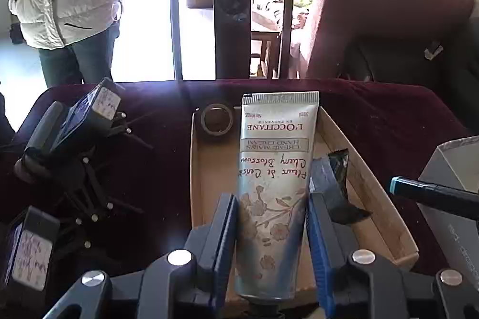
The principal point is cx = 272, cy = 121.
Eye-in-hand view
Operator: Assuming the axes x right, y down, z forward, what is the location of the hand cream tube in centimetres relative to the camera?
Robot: (0.3, -0.1, 13.2)
